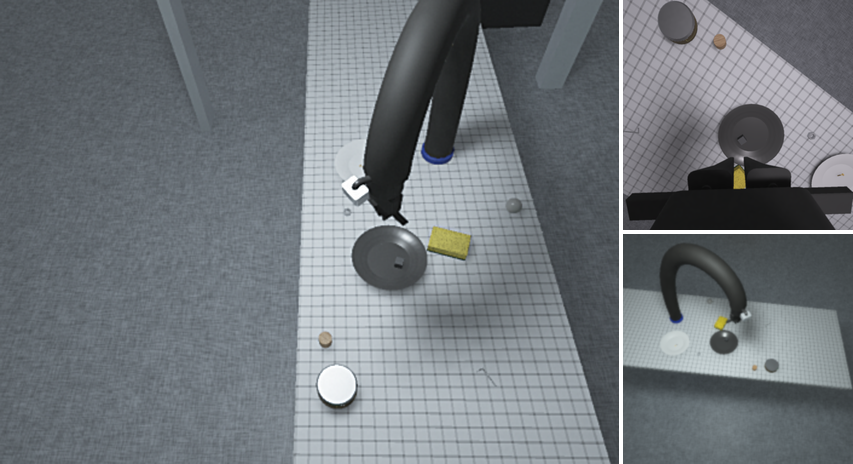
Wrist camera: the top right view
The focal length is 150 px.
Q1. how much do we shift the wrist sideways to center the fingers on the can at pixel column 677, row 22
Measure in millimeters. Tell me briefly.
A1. I'd say 137 mm left.

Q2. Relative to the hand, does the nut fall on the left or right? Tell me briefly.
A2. For the nut, it's right.

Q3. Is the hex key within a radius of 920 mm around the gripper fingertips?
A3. yep

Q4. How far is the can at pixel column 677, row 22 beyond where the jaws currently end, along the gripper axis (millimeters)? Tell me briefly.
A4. The can at pixel column 677, row 22: 252 mm.

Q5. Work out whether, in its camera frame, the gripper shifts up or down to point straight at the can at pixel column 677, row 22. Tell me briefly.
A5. Needs to go up.

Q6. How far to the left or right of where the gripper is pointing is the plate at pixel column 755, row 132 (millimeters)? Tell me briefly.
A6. It's 53 mm right.

